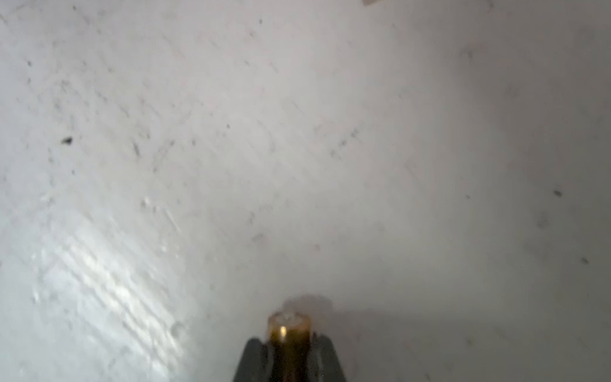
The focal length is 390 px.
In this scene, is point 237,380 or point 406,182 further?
point 406,182

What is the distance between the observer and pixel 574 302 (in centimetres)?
10.9

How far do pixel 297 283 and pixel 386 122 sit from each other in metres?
0.045

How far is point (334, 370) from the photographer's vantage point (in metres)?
0.086

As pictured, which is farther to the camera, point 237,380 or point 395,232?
point 395,232

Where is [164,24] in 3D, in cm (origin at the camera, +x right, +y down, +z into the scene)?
(-3.8, -4.1, 9.9)

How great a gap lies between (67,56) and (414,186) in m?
0.097

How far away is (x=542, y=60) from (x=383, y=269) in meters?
0.067

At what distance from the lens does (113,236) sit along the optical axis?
10.3cm

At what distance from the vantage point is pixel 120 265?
0.103m

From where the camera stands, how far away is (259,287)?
105mm

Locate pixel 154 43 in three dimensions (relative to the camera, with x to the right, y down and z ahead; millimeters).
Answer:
(-40, -37, 99)

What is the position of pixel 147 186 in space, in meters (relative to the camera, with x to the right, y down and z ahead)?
(-0.041, -0.001, 0.102)

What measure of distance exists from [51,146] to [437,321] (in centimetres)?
10.9

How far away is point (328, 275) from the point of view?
0.347 feet

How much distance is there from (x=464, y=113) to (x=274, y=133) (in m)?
0.050

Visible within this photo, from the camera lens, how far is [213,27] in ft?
0.326

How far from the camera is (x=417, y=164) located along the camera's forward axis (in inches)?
4.12

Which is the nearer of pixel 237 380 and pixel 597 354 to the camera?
pixel 237 380

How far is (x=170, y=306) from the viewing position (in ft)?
0.343

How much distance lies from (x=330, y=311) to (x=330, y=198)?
27 millimetres
